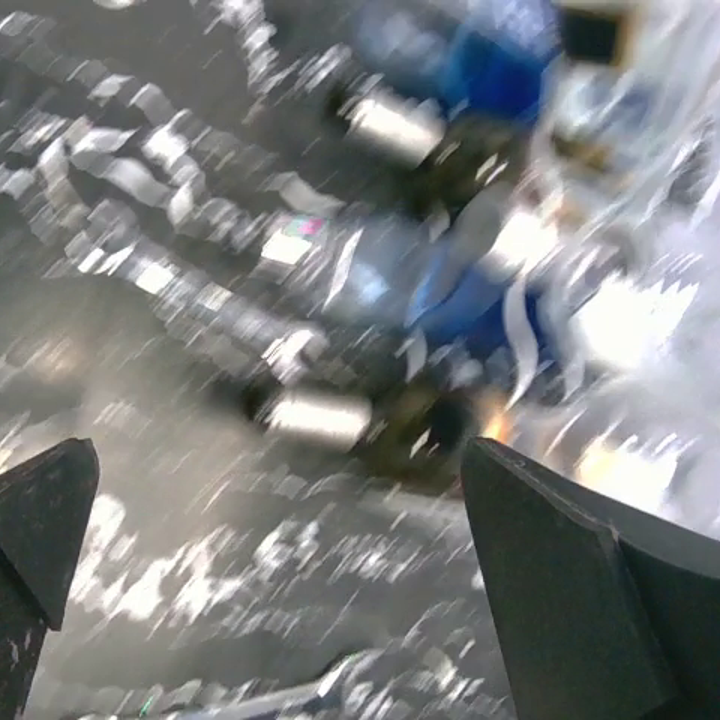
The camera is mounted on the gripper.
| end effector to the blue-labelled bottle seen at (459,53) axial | 14.5 inches |
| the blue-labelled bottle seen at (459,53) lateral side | right |
